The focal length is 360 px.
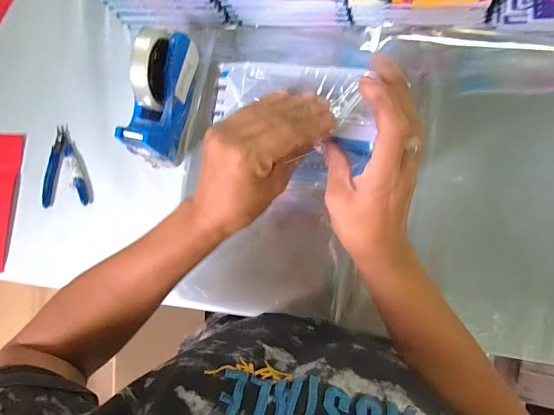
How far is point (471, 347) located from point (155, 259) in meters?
0.265

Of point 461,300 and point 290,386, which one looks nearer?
point 290,386

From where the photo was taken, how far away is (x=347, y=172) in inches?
11.53

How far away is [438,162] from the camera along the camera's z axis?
0.479 m

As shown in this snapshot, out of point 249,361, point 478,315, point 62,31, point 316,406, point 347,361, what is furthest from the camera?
point 62,31

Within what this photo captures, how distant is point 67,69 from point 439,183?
56.0 cm

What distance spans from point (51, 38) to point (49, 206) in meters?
0.258

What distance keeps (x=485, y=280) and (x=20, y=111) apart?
2.288ft

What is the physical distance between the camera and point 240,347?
27.3cm

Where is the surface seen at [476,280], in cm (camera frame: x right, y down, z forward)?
(24.9, 9.4, 46.0)

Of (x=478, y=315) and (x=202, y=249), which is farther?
(x=478, y=315)

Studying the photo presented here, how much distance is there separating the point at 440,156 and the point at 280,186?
288mm

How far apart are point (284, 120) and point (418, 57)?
1.039ft

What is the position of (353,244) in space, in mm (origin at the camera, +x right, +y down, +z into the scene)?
(60, 31, 291)

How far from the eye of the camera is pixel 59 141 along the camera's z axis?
0.541 metres

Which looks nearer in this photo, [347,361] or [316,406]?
[316,406]

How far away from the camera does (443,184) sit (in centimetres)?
47.6

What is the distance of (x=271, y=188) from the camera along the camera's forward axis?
0.904 feet

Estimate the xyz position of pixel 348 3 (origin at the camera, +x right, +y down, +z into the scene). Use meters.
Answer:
(0.080, -0.228, 0.440)

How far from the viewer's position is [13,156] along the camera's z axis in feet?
1.791

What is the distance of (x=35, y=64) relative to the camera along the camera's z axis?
0.564 meters

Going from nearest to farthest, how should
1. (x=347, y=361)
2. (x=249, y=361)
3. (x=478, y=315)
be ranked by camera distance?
(x=249, y=361)
(x=347, y=361)
(x=478, y=315)

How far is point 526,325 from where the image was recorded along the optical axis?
435mm
